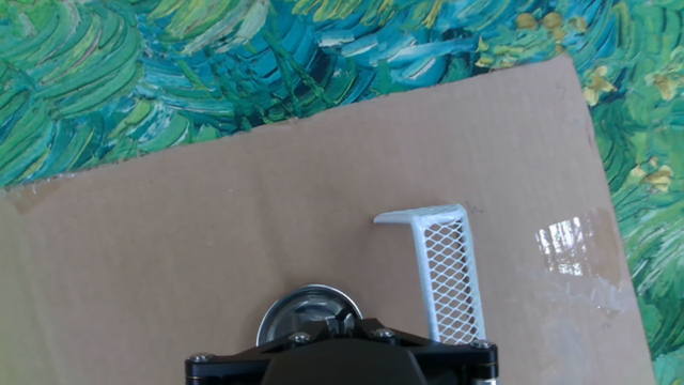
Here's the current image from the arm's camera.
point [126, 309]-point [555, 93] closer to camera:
point [126, 309]
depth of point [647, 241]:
0.35 metres
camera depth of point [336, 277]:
0.28 metres
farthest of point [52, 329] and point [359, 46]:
point [359, 46]
